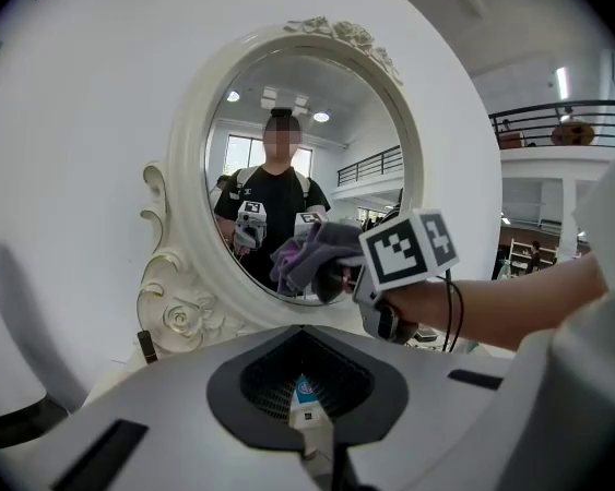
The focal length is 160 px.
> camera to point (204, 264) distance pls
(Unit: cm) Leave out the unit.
21.0
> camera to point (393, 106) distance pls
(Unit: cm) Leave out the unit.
32.8
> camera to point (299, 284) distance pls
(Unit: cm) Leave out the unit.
24.1
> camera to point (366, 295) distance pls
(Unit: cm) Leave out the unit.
18.5
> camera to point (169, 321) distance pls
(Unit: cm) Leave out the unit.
19.4
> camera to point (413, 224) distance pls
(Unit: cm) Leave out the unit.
14.0
